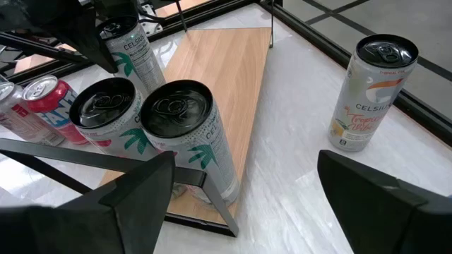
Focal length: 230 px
What is the projected distance from the fingertips to the red Fanta can at (49, 95) along the approach direction, in meters? Tell me briefly.
=> That'd be 0.236 metres.
The red Fanta can at (49, 95) sideways from the fingers: how far, in meters? Tell me briefly.
=> Roughly 0.273 metres to the left for the red Fanta can at (49, 95).
Say whether the arm needs to shift left or right to align with the silver can at (121, 31). Tell me briefly.
=> Looks like left.
How deep is the slim can at (382, 64) relative to the fingertips, in the gripper's pointing direction, in meters? Tell me briefly.
=> 0.132 metres more.
Determine if the end effector, advanced 0.34 metres along its pointing direction, would still be short of the silver can at (121, 31).
=> no
Tell me whether the slim can at (382, 64) is left or right of the end effector. Tell me briefly.
=> The slim can at (382, 64)? right.
How far must I translate sideways so my jaws align with the dark lid at (385, 50), in meters? Tell me briefly.
=> For the dark lid at (385, 50): 0.155 metres to the right.
